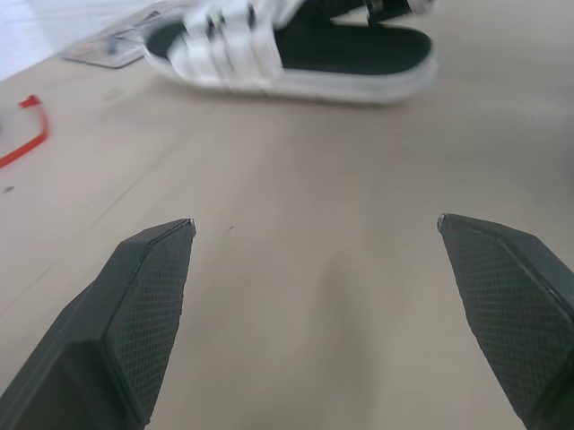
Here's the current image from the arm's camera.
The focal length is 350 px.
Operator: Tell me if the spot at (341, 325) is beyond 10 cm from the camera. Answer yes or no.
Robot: Yes.
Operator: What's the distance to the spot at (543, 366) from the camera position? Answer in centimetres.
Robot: Close to 6.2 cm.
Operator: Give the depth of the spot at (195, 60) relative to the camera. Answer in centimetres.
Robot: 29.9 cm from the camera.
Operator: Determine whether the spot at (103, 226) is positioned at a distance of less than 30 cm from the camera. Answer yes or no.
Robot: Yes.
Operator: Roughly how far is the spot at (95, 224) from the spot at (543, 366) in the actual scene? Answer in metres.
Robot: My estimate is 0.258 m.
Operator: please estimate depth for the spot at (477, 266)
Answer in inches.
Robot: It's 3.2 in away.
